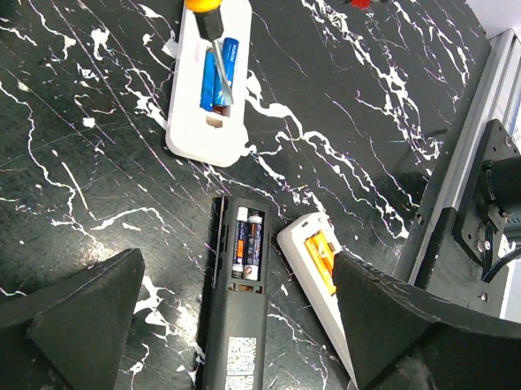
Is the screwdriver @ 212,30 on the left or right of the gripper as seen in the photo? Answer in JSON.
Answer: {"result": "left"}
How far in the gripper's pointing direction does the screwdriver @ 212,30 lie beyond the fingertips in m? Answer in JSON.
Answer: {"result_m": 0.103}
